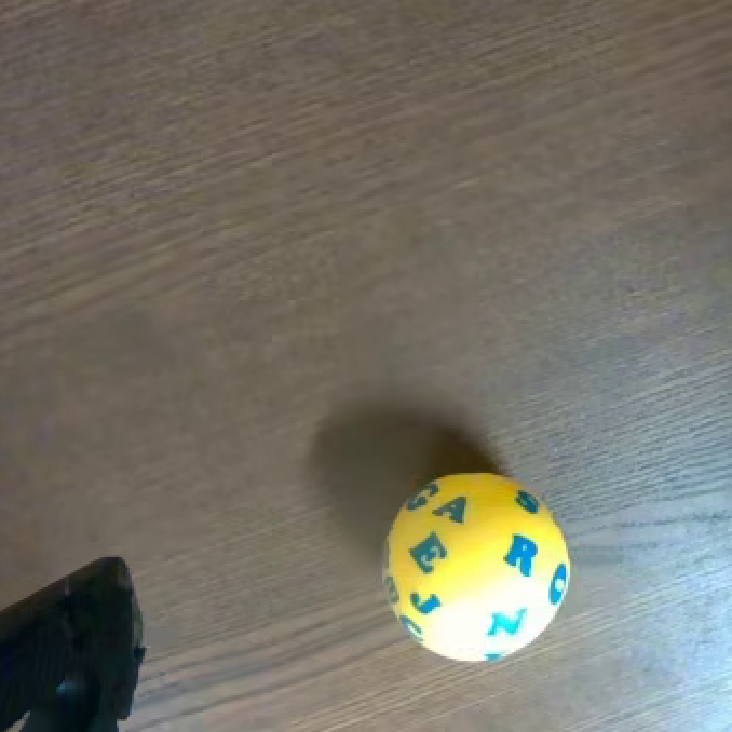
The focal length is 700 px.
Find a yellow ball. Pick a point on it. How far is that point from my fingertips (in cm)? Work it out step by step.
Where the fingertips would meet: at (471, 598), depth ~ 9.5 cm
Yellow ball: at (476, 560), depth ~ 22.7 cm
Ahead = object depth - fingertip depth = 22.7 - 9.5 = 13.2 cm
Right of the fingertips ~ 0.1 cm
Down from the fingertips ~ 3.6 cm
Distance = sqrt(ahead**2 + right**2 + down**2) = sqrt(13.2**2 + 0.1**2 + 3.6**2) = 13.7 cm
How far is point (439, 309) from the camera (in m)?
0.27
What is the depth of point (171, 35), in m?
0.25
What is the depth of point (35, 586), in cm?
27.5
